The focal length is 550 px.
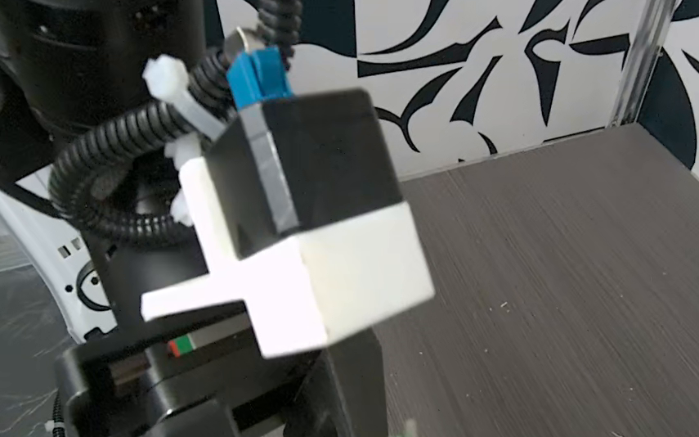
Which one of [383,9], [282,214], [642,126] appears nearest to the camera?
[282,214]

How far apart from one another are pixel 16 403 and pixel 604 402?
606 millimetres

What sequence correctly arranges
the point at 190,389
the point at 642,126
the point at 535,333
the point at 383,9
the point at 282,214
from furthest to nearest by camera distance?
the point at 642,126
the point at 383,9
the point at 535,333
the point at 190,389
the point at 282,214

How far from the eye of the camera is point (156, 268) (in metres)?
0.20

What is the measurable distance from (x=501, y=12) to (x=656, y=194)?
0.33 meters

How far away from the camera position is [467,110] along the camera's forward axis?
85.7 cm

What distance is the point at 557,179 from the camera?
795mm

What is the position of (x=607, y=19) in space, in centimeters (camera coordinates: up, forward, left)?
(28.6, 82.4, -39.9)

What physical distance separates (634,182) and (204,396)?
781 mm

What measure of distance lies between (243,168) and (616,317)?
622mm

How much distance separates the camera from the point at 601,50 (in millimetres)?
857

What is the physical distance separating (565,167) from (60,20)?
774mm

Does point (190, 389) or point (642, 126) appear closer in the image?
point (190, 389)

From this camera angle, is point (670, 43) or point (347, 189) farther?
point (670, 43)

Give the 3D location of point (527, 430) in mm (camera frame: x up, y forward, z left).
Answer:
(-202, 529, -181)

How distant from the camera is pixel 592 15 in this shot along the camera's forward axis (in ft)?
2.67

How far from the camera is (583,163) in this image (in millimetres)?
821

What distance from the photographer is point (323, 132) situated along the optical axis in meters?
0.11

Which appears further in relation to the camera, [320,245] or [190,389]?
[190,389]

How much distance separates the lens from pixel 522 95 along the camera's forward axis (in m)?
0.87

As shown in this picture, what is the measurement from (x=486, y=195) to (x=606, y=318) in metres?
0.24

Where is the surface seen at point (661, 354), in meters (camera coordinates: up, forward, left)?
(-0.144, 0.577, -0.352)

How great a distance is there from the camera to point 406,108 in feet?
2.71
